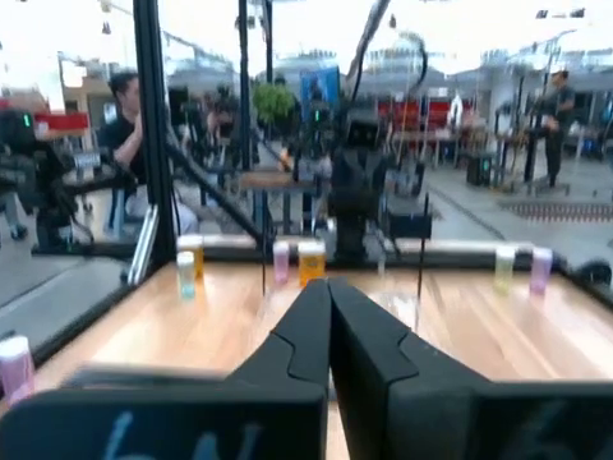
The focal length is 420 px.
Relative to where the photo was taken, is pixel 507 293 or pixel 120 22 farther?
pixel 120 22

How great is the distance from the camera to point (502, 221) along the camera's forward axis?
3939 mm

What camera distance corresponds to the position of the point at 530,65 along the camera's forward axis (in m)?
4.270

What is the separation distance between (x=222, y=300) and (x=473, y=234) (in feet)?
10.641

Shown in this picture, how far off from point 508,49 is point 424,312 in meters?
4.576

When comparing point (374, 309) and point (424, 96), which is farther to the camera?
point (424, 96)

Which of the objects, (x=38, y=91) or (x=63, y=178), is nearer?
(x=63, y=178)

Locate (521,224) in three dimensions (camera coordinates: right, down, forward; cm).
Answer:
(198.7, -5.3, 387.0)

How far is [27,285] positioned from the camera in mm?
2392

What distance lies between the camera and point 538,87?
4.320 m

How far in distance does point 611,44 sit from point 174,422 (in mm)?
5384

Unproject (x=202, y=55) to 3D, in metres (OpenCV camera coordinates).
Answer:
(-0.867, -1.451, 3.413)

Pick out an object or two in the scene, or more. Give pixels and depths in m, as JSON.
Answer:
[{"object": "table", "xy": [194, 335], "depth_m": 0.506}]

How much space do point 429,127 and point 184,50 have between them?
103.84 inches

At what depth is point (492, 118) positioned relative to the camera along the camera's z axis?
4454mm

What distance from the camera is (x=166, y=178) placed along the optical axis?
744 mm

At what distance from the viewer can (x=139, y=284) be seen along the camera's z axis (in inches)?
26.68

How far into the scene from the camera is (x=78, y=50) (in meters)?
3.649
